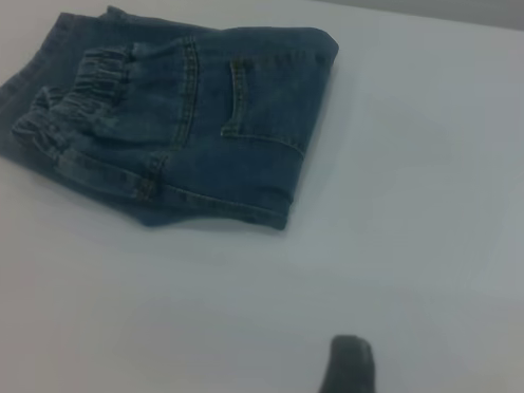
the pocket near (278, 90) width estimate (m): 0.08
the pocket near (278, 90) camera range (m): 0.61
